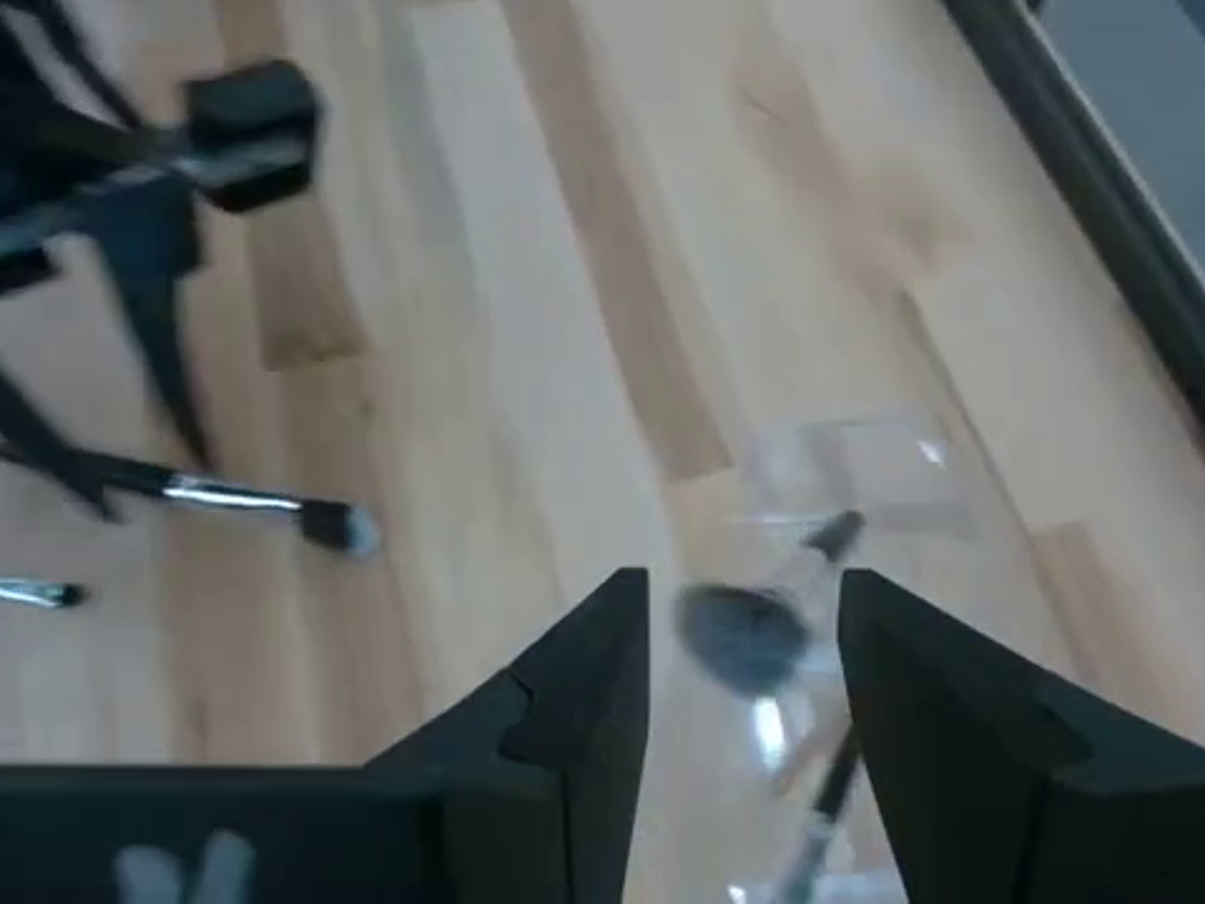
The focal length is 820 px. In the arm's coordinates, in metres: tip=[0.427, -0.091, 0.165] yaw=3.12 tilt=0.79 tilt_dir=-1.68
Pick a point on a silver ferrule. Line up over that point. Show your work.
Silver ferrule: pixel (43, 593)
Going straight down, the gripper lands at: (646, 731)
Gap right in the picture ≈ -0.202 m
Gap up in the picture ≈ 0.040 m
Picture right, in the arm's axes = (cos(yaw), sin(yaw)) = (cos(3.12), sin(3.12)) = (-1.000, 0.022)
Picture up, in the arm's axes = (-sin(yaw), cos(yaw)) = (-0.022, -1.000)
Move = gap right × picture right + gap up × picture up = -0.202 × (-1.000, 0.022) + 0.040 × (-0.022, -1.000) = (0.201, -0.044) m
Target = tip + move = (0.427, -0.091) + (0.201, -0.044) = (0.628, -0.135) m
Length of the move = √(0.201² + (-0.044)²) = 0.206 m
Lined up before moving (within 0.02 m)? 0.206 ≥ 0.02, so no
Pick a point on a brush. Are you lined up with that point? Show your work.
Brush: pixel (340, 528)
Going straight down, the gripper lands at: (646, 731)
Gap right in the picture ≈ -0.109 m
Gap up in the picture ≈ 0.066 m
Picture right, in the arm's axes = (cos(yaw), sin(yaw)) = (cos(3.12), sin(3.12)) = (-1.000, 0.022)
Picture up, in the arm's axes = (-sin(yaw), cos(yaw)) = (-0.022, -1.000)
Move = gap right × picture right + gap up × picture up = -0.109 × (-1.000, 0.022) + 0.066 × (-0.022, -1.000) = (0.108, -0.068) m
Target = tip + move = (0.427, -0.091) + (0.108, -0.068) = (0.535, -0.159) m
Length of the move = √(0.108² + (-0.068)²) = 0.128 m
Lined up (within 0.02 m)? 0.128 ≥ 0.02, so no
